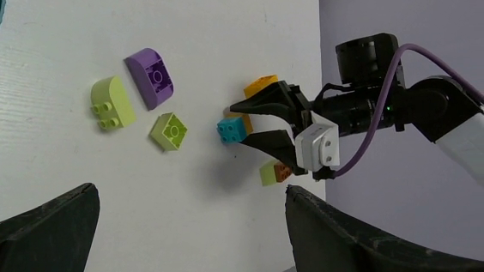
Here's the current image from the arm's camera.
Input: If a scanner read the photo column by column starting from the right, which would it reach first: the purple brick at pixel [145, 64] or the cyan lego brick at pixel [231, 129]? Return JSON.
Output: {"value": "the cyan lego brick"}
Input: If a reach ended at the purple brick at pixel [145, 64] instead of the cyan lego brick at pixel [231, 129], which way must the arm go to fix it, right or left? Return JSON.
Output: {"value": "right"}
